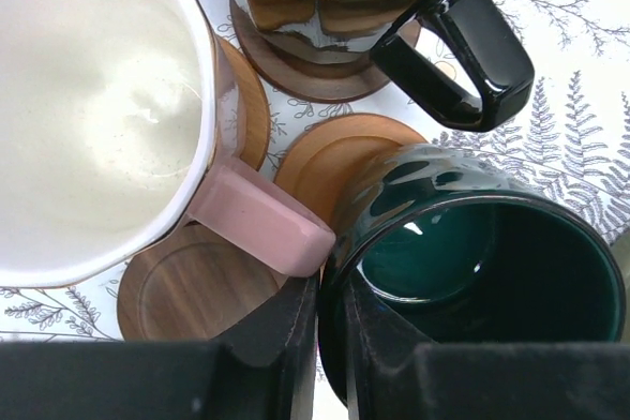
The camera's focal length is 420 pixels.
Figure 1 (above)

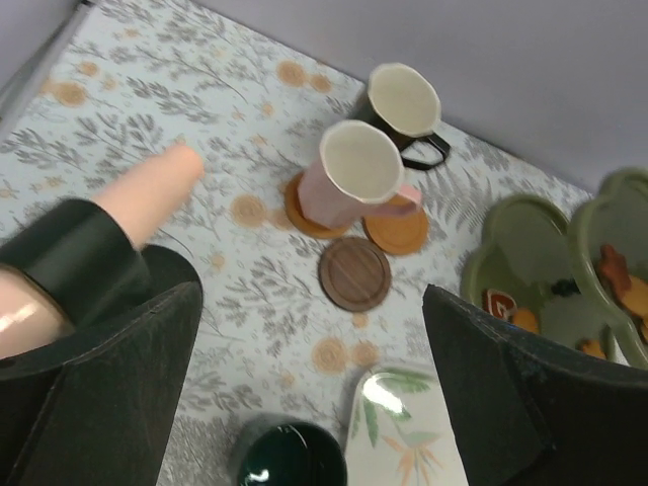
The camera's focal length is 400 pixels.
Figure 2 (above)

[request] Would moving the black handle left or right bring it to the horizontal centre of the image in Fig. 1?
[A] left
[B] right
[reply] A
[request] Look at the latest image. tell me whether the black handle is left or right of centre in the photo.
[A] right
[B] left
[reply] A
